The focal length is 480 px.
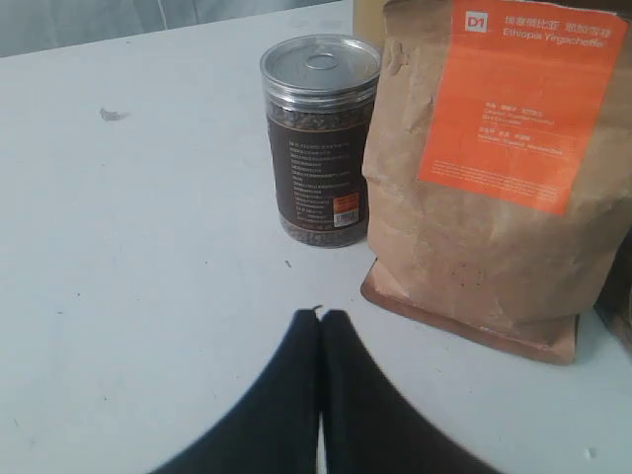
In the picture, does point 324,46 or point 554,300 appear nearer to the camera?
point 554,300

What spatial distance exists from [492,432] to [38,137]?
45.8 centimetres

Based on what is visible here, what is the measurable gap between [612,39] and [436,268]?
0.405 ft

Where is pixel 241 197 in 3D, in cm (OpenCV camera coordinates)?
(-5.7, -1.4, 37.9)

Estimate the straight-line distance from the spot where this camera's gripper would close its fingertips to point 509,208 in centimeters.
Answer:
13.3

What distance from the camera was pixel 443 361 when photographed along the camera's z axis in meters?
0.258

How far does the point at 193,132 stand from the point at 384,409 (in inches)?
16.53

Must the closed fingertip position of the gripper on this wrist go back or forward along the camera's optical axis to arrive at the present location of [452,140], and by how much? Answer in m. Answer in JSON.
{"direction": "forward", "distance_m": 0.101}

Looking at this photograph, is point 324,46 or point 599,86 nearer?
point 599,86

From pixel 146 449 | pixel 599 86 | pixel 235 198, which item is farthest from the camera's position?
pixel 235 198

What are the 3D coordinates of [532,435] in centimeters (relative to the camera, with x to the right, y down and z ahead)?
(10.1, 10.2, 22.6)

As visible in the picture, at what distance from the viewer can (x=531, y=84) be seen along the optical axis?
200mm

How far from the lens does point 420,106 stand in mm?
224

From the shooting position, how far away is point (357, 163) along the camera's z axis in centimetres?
28.6

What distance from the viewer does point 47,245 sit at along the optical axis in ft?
1.143

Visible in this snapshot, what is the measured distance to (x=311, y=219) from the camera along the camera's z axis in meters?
0.313

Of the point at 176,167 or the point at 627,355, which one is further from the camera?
the point at 176,167

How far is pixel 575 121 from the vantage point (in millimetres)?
197

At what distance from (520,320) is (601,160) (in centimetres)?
9.1

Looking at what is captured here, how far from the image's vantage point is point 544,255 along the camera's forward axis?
219 millimetres

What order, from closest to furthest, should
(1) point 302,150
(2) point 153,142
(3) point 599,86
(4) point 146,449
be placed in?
(3) point 599,86, (4) point 146,449, (1) point 302,150, (2) point 153,142

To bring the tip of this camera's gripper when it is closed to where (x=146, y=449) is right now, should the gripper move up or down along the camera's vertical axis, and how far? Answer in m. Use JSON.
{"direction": "down", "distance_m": 0.079}

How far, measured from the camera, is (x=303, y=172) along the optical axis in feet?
0.948

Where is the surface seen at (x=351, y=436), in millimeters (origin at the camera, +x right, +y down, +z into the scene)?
(5, 30, 67)

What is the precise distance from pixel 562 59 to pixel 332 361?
16.4 centimetres

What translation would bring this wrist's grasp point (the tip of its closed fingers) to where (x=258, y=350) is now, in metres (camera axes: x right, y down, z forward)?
(-0.033, 0.043, 0.150)

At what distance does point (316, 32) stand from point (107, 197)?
381 mm
